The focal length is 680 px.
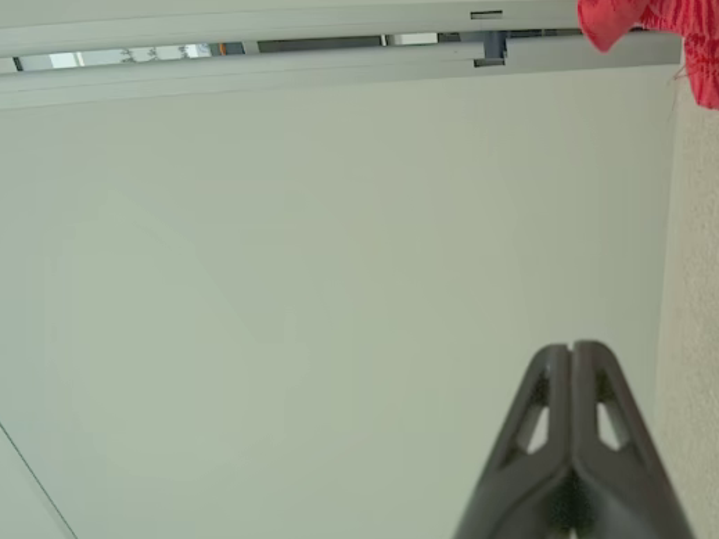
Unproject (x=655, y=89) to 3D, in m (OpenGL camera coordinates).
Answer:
(0.346, 0.217, -0.769)

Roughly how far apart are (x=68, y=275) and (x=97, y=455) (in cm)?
30.1

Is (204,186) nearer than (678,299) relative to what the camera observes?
No

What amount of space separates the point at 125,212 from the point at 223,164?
0.448 feet

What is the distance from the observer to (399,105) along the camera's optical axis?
808mm

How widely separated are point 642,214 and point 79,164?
0.668 metres

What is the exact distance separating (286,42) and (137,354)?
18.31 inches

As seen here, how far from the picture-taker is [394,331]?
0.970m

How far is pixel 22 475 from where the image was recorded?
1118 millimetres

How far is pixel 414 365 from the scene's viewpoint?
3.324 ft

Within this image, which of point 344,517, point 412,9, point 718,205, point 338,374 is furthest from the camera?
point 344,517

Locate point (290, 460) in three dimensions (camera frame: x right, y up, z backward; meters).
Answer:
(-0.100, -0.293, -1.104)

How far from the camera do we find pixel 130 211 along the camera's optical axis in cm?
90.5

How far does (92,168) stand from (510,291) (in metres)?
0.519

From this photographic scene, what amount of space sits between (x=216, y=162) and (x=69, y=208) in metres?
0.179

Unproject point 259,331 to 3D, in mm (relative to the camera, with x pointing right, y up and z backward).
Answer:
(-123, -83, -970)

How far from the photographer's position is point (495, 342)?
99.4 centimetres

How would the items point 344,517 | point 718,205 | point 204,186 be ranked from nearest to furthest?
point 718,205 → point 204,186 → point 344,517

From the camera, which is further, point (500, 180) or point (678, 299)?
point (500, 180)

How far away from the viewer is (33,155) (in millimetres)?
872

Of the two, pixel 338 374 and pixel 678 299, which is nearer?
pixel 678 299

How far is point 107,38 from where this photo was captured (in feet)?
2.558

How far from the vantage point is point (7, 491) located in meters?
1.135
